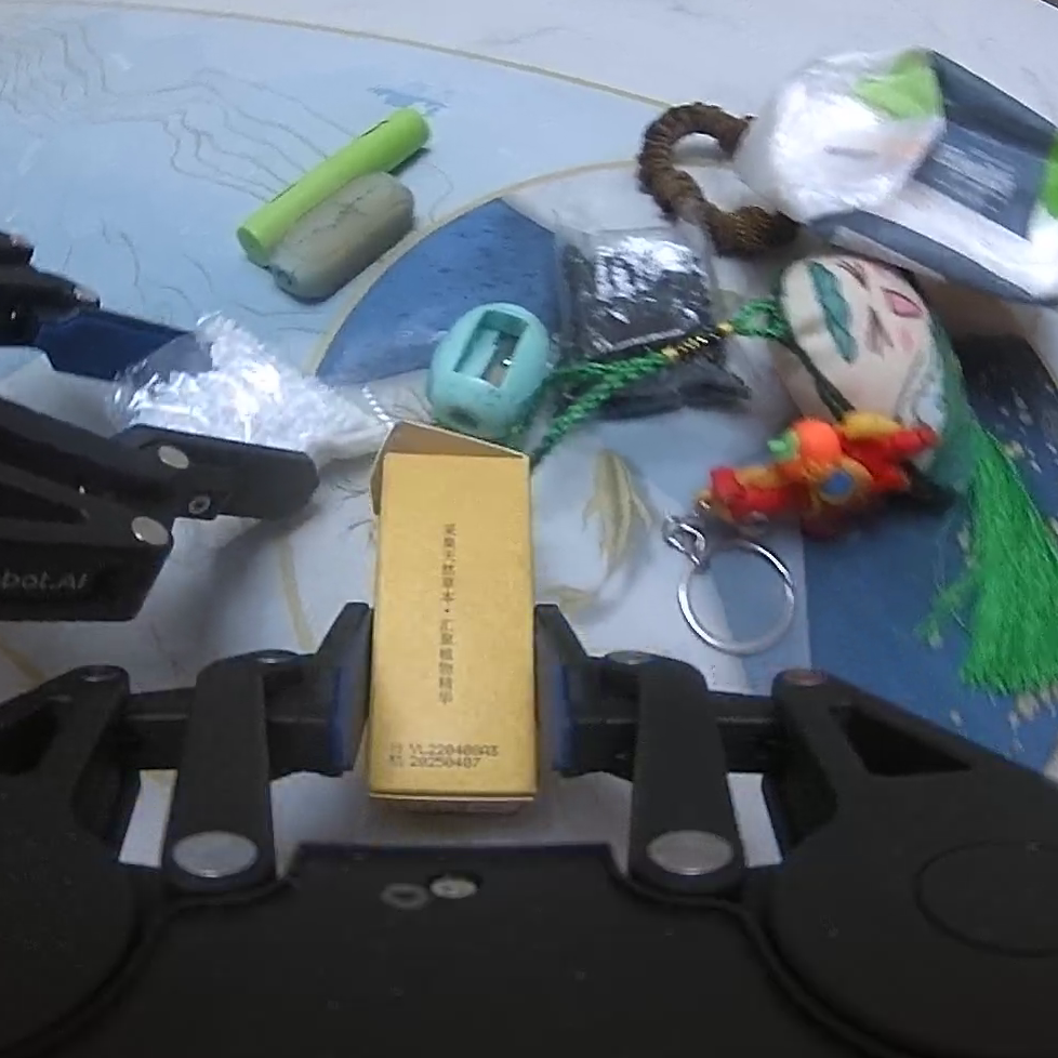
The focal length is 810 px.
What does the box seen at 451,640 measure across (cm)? I'd put it at 2.6 centimeters.
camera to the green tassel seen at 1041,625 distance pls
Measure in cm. The depth is 17.2 centimeters.
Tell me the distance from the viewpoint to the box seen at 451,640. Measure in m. Looks like 0.131 meters.
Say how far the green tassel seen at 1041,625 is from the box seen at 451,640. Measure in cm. That's roughly 16.5 centimeters.
